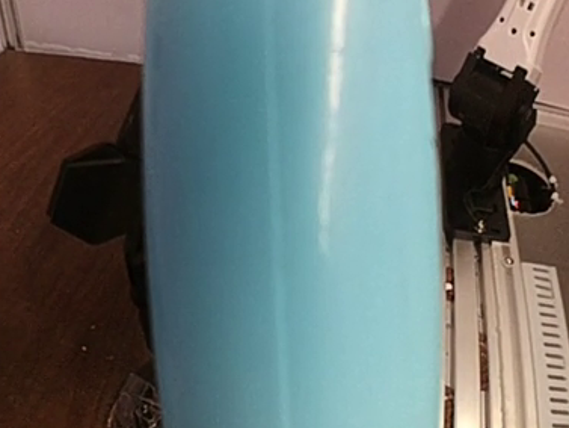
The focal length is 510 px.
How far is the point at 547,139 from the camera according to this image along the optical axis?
2.056 feet

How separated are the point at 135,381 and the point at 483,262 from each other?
33.5cm

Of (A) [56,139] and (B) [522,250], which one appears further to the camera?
(A) [56,139]

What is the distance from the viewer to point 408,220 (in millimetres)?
47

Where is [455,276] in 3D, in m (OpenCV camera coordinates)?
(0.160, 0.060, 0.458)

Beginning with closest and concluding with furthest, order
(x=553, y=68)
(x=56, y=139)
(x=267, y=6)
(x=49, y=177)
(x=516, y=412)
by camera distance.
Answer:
(x=267, y=6)
(x=516, y=412)
(x=49, y=177)
(x=56, y=139)
(x=553, y=68)

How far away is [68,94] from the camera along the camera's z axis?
65.7cm

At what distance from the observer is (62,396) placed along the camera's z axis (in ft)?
1.152

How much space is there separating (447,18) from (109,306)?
559 millimetres

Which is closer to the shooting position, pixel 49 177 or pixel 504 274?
pixel 504 274

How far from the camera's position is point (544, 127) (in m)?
0.648

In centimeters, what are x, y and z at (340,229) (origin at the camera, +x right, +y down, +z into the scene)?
(0.5, 0.1, 4.4)

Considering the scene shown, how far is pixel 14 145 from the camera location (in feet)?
1.860

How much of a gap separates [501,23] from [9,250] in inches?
20.70

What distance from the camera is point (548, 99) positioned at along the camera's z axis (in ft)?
2.232

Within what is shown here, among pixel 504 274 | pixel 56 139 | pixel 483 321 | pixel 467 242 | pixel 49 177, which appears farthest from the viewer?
pixel 56 139

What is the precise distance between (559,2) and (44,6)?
78.4 cm

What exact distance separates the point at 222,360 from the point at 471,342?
1.332ft

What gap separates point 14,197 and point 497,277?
0.504 meters

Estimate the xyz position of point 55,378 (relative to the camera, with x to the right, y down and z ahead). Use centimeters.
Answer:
(-18.1, 13.2, 36.1)

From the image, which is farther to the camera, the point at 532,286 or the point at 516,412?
the point at 532,286

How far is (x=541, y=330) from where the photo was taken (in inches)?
16.10

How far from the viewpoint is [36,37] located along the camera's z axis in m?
0.806
